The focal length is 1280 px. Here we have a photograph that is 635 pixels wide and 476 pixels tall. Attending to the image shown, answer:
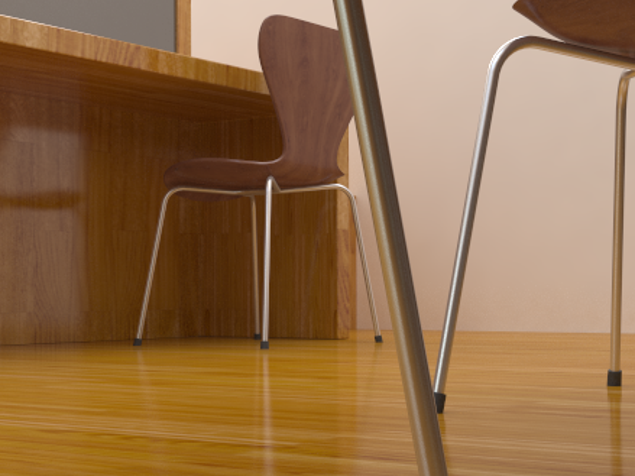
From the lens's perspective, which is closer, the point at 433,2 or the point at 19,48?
the point at 19,48

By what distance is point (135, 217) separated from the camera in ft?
10.5

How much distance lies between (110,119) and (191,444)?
2265mm

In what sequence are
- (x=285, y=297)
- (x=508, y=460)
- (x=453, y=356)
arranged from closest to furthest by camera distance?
(x=508, y=460)
(x=453, y=356)
(x=285, y=297)

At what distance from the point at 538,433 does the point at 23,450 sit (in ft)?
1.30

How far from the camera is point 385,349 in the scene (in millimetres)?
2553

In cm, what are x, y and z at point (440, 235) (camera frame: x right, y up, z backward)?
(37, 1, -382)

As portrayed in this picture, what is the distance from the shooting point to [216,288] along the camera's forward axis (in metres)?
3.34

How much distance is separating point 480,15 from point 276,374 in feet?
7.25

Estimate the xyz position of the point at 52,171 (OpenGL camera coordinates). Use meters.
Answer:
(-0.60, 0.15, -3.00)

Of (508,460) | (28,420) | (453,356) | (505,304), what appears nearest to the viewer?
(508,460)

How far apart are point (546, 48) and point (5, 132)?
1877 mm

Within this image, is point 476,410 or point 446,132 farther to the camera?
point 446,132

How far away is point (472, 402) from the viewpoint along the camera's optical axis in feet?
4.26

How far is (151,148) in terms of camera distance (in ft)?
10.7

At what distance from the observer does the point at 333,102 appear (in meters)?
2.83

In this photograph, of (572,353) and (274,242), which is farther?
(274,242)

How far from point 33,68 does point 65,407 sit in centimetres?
143

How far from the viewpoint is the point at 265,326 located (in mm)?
2603

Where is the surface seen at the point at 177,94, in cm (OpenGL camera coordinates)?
(-31, 32, -291)

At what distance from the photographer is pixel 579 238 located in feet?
11.6

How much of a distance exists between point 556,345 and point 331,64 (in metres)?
0.78

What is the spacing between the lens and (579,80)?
357 cm
